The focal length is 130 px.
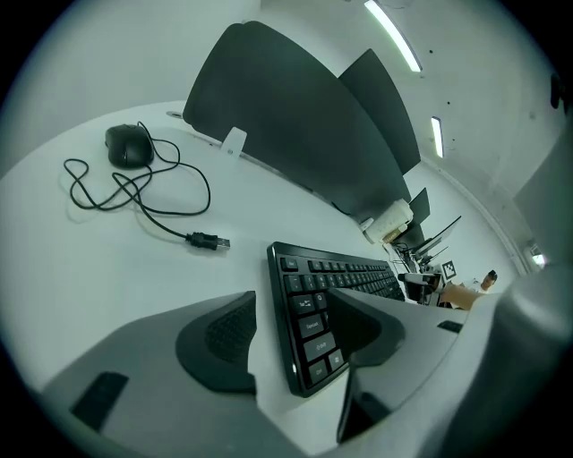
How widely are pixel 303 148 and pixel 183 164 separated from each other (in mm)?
245

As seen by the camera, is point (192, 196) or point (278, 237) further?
point (278, 237)

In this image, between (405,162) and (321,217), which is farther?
(405,162)

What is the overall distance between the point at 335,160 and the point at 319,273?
302 mm

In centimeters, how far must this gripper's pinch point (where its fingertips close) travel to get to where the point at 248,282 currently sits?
4.6

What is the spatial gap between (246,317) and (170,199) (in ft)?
0.449

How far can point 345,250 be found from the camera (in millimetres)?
296

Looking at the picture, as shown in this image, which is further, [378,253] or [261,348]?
[378,253]

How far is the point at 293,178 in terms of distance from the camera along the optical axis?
0.345 meters

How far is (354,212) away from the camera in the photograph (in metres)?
0.495

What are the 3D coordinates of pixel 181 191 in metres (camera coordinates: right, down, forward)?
(-0.124, -0.038, 0.130)

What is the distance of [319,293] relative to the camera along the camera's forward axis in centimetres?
11.2

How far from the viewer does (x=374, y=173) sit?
366mm

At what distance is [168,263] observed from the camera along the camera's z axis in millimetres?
84

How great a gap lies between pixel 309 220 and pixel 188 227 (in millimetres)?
216

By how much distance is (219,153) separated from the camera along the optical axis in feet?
0.778

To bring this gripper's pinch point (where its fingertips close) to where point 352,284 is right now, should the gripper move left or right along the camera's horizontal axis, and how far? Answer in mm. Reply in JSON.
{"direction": "right", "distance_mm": 63}

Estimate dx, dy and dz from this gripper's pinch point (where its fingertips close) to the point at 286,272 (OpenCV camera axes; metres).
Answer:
(-0.010, -0.012, 0.005)

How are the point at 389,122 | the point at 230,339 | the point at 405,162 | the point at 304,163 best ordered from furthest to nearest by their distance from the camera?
the point at 405,162, the point at 389,122, the point at 304,163, the point at 230,339

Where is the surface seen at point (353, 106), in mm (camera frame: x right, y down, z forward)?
(139, -258, 219)

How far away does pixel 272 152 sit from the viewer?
283 millimetres

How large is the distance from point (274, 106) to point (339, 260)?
289 millimetres

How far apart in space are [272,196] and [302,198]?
0.106m

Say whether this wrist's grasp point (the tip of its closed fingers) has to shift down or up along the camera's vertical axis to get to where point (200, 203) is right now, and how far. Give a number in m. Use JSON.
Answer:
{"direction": "up", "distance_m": 0.078}

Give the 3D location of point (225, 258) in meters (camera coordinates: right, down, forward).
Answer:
(-0.060, 0.031, 0.119)

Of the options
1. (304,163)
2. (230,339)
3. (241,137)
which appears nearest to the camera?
(230,339)

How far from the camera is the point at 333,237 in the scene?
0.975ft
